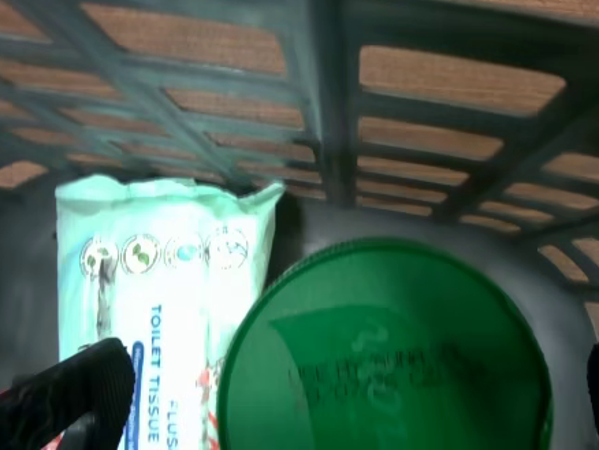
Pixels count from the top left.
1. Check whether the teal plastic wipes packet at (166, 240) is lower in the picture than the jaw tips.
No.
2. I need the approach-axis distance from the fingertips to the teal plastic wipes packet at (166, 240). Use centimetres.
5 cm.
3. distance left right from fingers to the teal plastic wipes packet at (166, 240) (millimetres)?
Left by 64 mm.
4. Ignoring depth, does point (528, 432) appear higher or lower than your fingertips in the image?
Lower.
